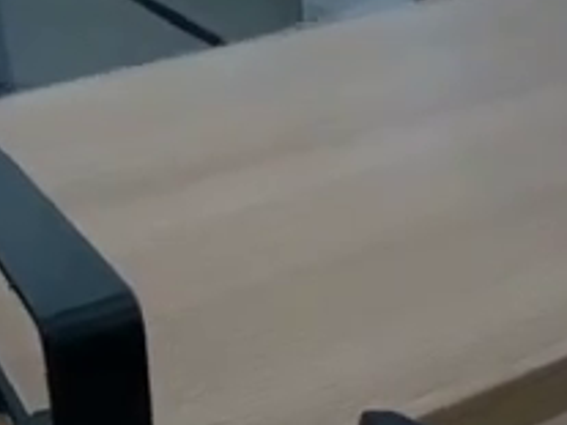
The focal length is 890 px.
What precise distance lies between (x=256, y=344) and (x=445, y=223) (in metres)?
0.067

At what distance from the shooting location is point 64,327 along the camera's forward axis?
0.306 feet

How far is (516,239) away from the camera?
210 millimetres

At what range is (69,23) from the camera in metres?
3.392

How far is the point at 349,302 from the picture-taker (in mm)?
185

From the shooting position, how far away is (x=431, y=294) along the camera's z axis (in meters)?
0.190

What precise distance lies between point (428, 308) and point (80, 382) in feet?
0.337

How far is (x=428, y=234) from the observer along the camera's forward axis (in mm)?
212

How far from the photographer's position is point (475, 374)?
0.548ft

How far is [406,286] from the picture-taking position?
191 millimetres

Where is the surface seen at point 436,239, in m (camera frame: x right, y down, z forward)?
(0.034, 0.007, 0.209)

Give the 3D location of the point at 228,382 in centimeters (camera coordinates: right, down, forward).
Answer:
(-1.0, 3.0, 15.8)

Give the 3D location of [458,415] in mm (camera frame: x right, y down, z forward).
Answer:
(30, 36, 160)

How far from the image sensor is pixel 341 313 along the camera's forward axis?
18.1 centimetres
